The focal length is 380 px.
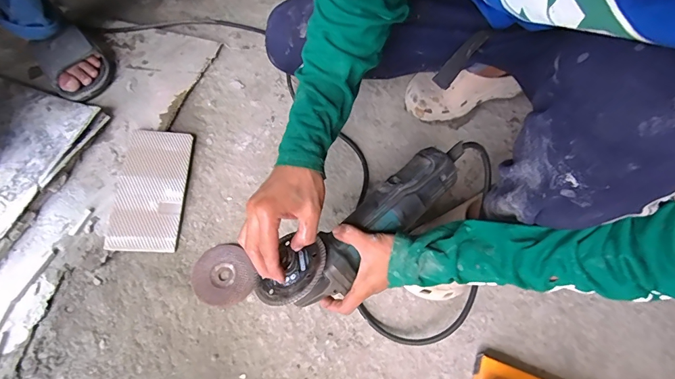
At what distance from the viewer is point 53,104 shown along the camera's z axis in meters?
0.695

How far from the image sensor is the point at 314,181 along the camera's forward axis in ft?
1.377

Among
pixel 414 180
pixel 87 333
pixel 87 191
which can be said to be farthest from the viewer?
pixel 87 191

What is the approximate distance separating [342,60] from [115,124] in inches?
19.76

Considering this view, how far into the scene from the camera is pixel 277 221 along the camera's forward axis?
0.400 metres

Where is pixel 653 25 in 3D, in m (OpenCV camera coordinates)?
(0.158, -0.082, 0.192)

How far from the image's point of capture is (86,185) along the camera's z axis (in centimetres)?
65.0

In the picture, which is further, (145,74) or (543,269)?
(145,74)

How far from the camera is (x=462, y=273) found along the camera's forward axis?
0.430 meters

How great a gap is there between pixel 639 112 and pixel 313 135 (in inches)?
11.40

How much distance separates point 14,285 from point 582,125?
743 mm

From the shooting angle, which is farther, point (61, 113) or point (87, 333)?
point (61, 113)

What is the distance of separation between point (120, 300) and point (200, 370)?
168 millimetres

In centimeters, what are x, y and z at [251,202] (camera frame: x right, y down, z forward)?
(-9.3, 1.4, 41.0)

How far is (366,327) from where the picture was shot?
577 millimetres

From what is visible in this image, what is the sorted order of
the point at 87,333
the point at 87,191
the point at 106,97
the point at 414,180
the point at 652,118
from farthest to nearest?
the point at 106,97, the point at 87,191, the point at 87,333, the point at 414,180, the point at 652,118

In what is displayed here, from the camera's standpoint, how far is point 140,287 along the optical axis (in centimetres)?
58.8

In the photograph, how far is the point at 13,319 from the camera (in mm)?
543

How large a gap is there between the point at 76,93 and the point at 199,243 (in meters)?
0.380

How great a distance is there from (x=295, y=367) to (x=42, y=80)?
733mm

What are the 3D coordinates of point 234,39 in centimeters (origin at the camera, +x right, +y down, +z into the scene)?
(-22.6, -32.7, 82.9)

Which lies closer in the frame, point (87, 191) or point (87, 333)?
point (87, 333)

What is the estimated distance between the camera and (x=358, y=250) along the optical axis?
451mm
